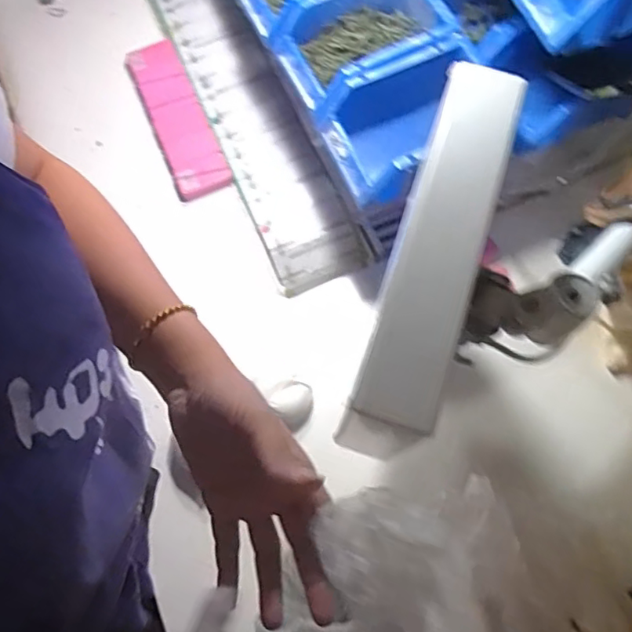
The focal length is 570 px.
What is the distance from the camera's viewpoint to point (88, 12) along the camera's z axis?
2.933ft

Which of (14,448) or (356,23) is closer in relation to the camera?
(14,448)

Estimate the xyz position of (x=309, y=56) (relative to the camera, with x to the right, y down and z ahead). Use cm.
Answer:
(-0.8, -30.4, 66.9)

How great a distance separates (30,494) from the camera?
27.5cm

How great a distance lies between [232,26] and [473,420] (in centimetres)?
68.5

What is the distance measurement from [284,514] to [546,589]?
27.3 cm

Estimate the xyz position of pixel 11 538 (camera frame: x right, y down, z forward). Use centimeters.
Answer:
(-14.0, 10.2, 26.3)

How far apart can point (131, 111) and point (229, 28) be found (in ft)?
0.674

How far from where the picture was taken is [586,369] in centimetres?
66.5

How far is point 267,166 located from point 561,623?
615 mm

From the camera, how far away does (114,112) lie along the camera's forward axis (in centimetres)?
84.0

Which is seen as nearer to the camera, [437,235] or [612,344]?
[437,235]

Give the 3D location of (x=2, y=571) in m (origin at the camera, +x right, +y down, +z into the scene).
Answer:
(-0.141, 0.115, 0.256)

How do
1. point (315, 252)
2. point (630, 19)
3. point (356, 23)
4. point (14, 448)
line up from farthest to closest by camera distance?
point (315, 252)
point (356, 23)
point (630, 19)
point (14, 448)

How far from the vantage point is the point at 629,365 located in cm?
67.6

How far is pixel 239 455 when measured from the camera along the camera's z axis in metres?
0.359

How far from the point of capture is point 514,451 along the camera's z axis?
64.5 cm

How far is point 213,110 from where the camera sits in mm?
812

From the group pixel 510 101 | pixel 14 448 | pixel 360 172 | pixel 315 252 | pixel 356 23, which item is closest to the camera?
pixel 14 448

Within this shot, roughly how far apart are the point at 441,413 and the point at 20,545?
507 millimetres

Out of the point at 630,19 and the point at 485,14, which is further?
the point at 485,14

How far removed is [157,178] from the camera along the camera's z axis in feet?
2.584
